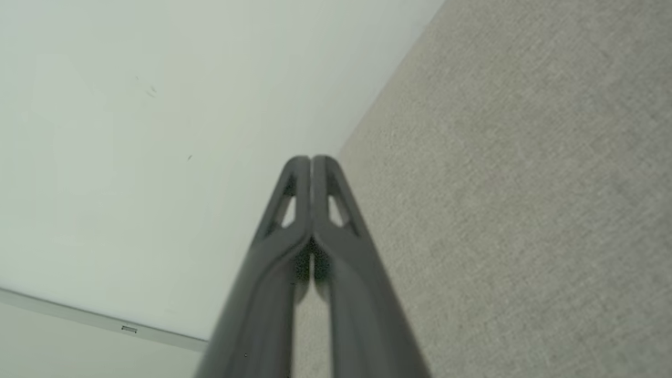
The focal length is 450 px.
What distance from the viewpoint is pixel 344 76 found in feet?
2.11

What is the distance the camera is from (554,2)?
243mm

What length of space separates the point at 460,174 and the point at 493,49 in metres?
0.09

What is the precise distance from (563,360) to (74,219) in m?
0.93

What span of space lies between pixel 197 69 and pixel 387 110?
0.36m

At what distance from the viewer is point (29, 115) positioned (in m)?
0.71

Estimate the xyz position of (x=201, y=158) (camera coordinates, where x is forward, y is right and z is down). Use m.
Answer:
(0.755, -0.232, -0.053)

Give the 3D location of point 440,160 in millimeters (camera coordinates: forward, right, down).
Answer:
(298, 69, -19)

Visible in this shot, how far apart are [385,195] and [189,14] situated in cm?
41.8

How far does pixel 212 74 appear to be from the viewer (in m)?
0.65

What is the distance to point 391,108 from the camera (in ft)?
1.35

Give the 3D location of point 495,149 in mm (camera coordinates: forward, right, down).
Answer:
(250, 88, -22)

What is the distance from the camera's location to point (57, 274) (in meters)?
0.93

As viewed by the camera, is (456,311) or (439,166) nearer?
(456,311)

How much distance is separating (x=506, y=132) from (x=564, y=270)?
0.09 metres

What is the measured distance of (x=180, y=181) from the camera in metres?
0.79

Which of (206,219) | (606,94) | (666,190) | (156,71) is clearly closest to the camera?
(666,190)

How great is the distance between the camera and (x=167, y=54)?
0.63 m

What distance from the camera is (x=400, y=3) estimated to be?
22.46 inches

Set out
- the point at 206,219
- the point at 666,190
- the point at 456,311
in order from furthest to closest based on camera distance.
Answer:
the point at 206,219 > the point at 456,311 > the point at 666,190

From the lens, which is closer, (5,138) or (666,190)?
(666,190)

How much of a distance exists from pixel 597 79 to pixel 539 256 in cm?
8.4

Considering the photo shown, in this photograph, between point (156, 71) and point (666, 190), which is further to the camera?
point (156, 71)
